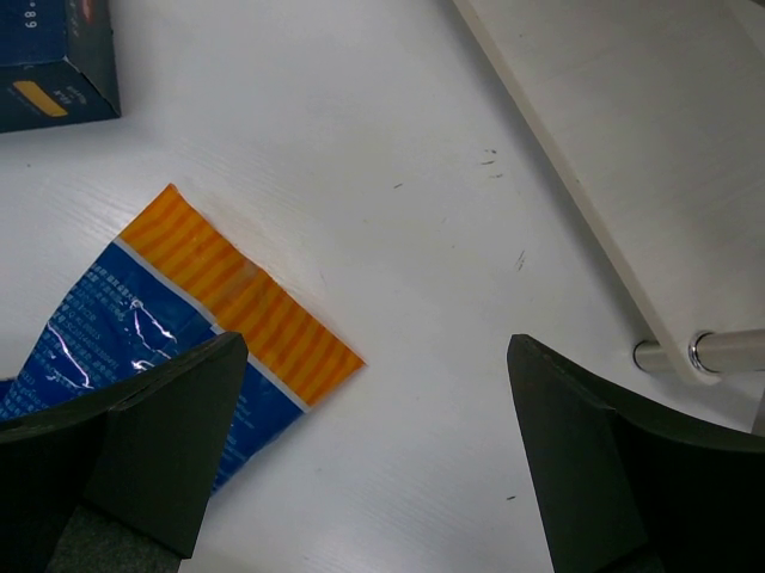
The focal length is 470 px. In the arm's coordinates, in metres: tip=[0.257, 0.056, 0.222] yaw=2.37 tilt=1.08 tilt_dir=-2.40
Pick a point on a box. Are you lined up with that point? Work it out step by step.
Box: pixel (56, 47)
Spot straight below the gripper: (357, 366)
Gap right in the image ≈ -0.197 m
Gap up in the image ≈ 0.194 m
Image right, in the arm's axes = (cos(yaw), sin(yaw)) = (cos(2.37), sin(2.37)) = (-0.717, 0.697)
Image up, in the arm's axes = (-sin(yaw), cos(yaw)) = (-0.697, -0.717)
Move = gap right × image right + gap up × image up = -0.197 × (-0.717, 0.697) + 0.194 × (-0.697, -0.717) = (0.006, -0.276) m
Goal = tip + move = (0.257, 0.056) + (0.006, -0.276) = (0.263, -0.220) m
Length of the move = √(0.006² + (-0.276)²) = 0.276 m
Lined up (within 0.02 m)? 0.276 ≥ 0.02, so no
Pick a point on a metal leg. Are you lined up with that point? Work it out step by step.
Metal leg: pixel (729, 352)
Spot straight below the gripper: (357, 366)
Gap right in the image ≈ 0.226 m
Gap up in the image ≈ 0.007 m
Image right, in the arm's axes = (cos(yaw), sin(yaw)) = (cos(2.37), sin(2.37)) = (-0.717, 0.697)
Image up, in the arm's axes = (-sin(yaw), cos(yaw)) = (-0.697, -0.717)
Move = gap right × image right + gap up × image up = 0.226 × (-0.717, 0.697) + 0.007 × (-0.697, -0.717) = (-0.167, 0.153) m
Goal = tip + move = (0.257, 0.056) + (-0.167, 0.153) = (0.090, 0.209) m
Length of the move = √((-0.167)² + 0.153²) = 0.226 m
Lined up (within 0.02 m)? 0.226 ≥ 0.02, so no
